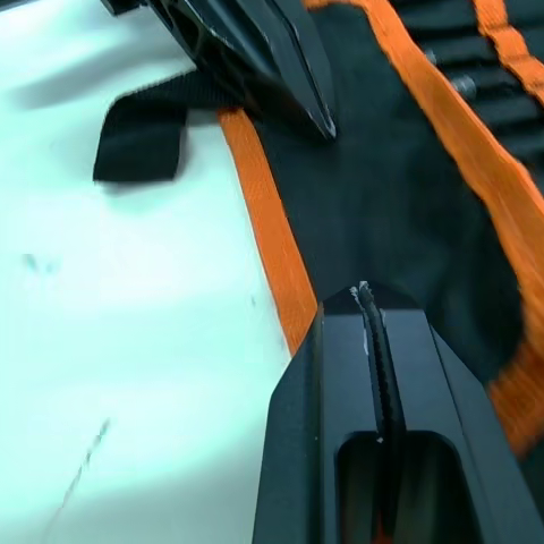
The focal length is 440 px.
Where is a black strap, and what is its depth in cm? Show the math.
Location: (139, 146)
Opposite edges: (105, 182), (204, 73)
Size in pixels = √((204 − 105)² + (182 − 73)²) = 147 px
Actual size ≈ 4.6 cm
Distance = focal length × actual size / size in pixels = 440 × 4.6 / 147 = 13.8 cm
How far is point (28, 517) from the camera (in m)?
0.088
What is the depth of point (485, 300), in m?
0.097
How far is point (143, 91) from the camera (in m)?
0.132
